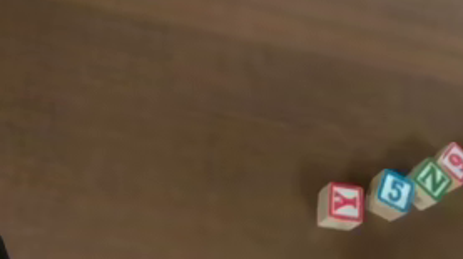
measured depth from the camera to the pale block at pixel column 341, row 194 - 0.45 m
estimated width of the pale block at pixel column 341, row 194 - 0.04 m
